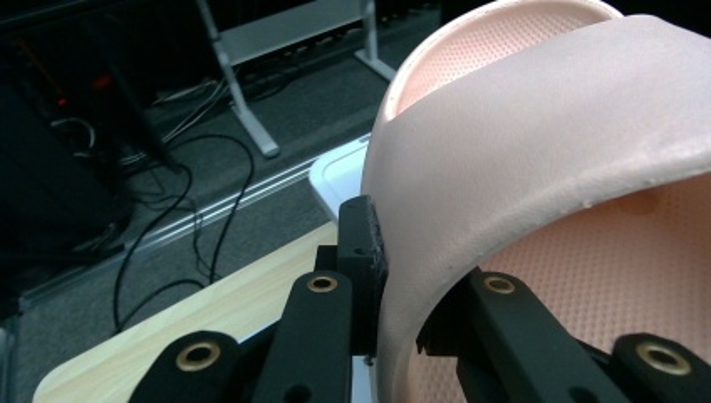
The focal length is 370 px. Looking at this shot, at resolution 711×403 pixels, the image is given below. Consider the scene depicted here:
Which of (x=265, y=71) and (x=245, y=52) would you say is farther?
(x=265, y=71)

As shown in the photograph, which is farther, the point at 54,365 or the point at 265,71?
the point at 265,71

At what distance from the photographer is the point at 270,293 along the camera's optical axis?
0.412 m

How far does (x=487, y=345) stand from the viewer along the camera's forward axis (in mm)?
62

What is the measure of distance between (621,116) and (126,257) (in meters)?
1.511

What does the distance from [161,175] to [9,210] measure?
529 mm

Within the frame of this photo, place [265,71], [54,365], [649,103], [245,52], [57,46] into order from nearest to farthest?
[649,103]
[54,365]
[57,46]
[245,52]
[265,71]

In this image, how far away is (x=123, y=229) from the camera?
1.362m

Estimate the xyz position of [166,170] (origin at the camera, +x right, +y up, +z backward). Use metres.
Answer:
(-0.819, 0.137, -1.574)

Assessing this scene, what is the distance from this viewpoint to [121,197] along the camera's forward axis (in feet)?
4.533

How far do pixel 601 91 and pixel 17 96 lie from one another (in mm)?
1312

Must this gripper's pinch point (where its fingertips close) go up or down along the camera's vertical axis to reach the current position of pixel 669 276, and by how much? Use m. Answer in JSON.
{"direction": "down", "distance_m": 0.022}

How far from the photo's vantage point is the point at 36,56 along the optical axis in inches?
51.89

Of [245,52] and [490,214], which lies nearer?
[490,214]

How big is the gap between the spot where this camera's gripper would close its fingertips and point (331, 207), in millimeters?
120

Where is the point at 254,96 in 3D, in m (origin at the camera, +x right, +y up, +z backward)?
(-0.525, 0.544, -1.880)

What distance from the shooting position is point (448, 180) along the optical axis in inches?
2.94

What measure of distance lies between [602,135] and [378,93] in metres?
1.824

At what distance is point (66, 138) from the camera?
4.403ft

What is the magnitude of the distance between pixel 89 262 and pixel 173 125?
0.789 m

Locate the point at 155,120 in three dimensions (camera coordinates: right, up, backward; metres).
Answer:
(-1.016, 0.415, -1.836)

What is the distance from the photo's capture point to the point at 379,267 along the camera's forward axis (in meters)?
0.080

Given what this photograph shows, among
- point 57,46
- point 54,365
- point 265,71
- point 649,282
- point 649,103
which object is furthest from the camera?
point 265,71

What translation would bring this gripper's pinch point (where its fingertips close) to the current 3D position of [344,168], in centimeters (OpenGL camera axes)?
(-1.7, 3.0, -13.9)

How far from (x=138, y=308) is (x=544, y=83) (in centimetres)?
136.7

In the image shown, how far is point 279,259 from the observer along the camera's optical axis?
1.447 feet

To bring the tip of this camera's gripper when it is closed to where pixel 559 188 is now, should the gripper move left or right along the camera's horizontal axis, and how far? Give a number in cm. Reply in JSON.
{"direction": "right", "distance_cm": 2.3}
